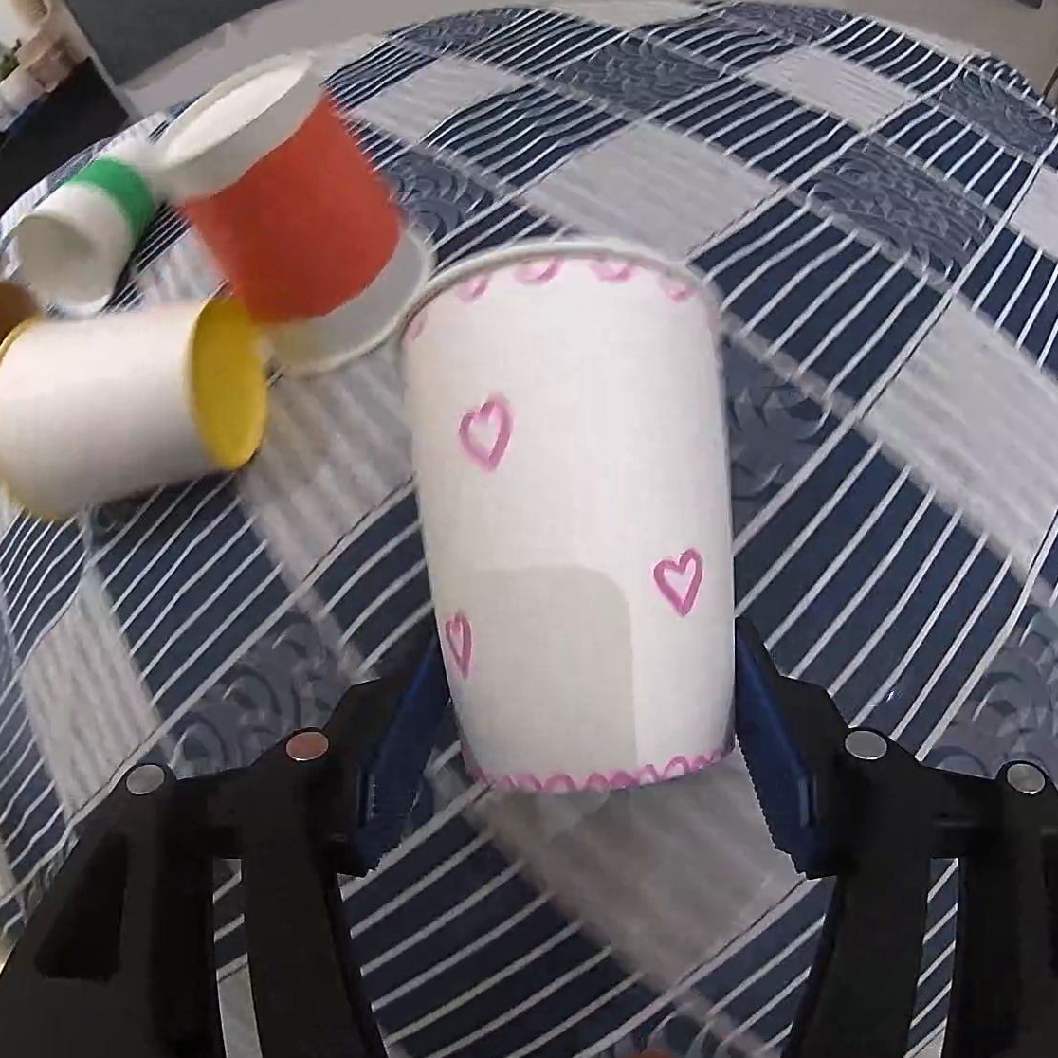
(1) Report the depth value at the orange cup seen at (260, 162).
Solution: Maybe 11.5 cm.
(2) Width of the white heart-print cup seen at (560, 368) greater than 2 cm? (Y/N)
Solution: Y
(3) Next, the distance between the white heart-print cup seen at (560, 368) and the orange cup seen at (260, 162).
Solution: I get 10.3 cm.
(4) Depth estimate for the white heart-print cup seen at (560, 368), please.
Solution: Depth: 9.0 cm.
